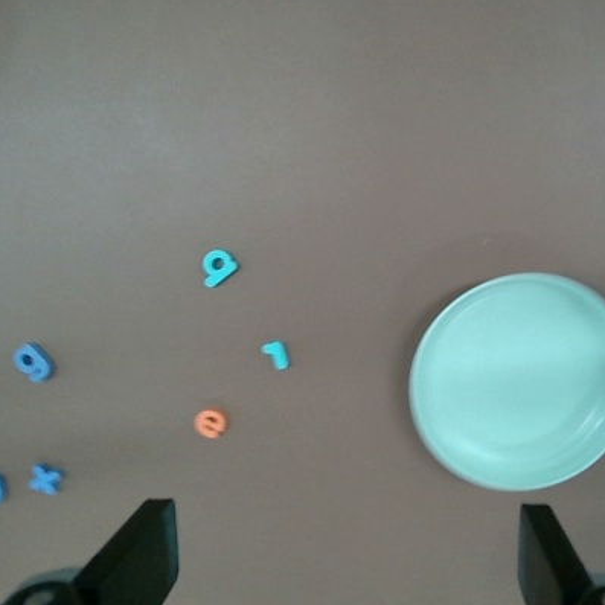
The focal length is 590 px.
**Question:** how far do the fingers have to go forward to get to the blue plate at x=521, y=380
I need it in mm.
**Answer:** 369

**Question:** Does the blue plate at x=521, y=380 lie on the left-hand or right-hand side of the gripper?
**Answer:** right

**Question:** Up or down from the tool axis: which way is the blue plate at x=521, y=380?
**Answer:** down

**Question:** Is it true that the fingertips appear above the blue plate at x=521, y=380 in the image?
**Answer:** no

